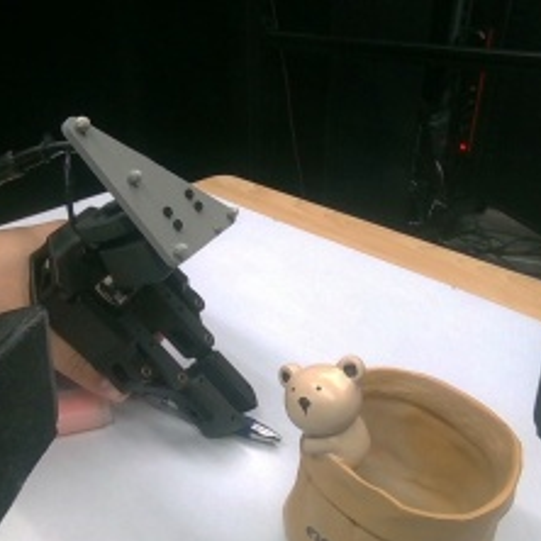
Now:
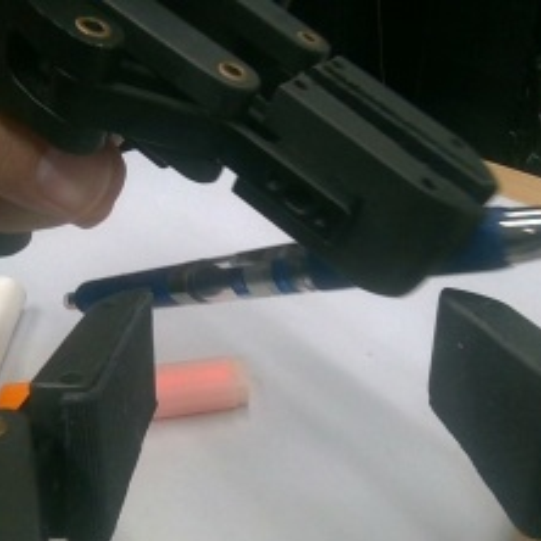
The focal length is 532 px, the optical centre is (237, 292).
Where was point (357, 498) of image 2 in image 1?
[185, 491]
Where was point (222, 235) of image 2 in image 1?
hidden
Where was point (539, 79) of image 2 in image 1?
[435, 134]
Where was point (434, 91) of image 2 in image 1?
[340, 147]
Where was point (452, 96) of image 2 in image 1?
[356, 151]
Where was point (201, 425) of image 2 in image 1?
[70, 445]
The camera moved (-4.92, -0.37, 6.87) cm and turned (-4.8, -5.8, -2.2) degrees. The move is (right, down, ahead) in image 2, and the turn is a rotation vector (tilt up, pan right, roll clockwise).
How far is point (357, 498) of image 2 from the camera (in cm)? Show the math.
In image 1: (185, 491)
Lens distortion: small
Without the rotation = (185, 491) rotated by (4.8, 5.8, 2.2) degrees = (233, 440)
Parallax in x = 233 - 357 = -124 px
Pixels from centre = 233 - 237 = -4 px
Depth = (focal length * move right - pixels from centre * move ahead) / parallax = (532 * (-4.92) - (-4) * 6.87) / (-124) = (-2617.44 - (-27.48)) / (-124) = -2589.96 / (-124) = 20.9 cm
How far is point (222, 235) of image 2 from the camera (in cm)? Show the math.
In image 1: hidden, so can't triangulate
Estimated depth ~ 38.0 cm
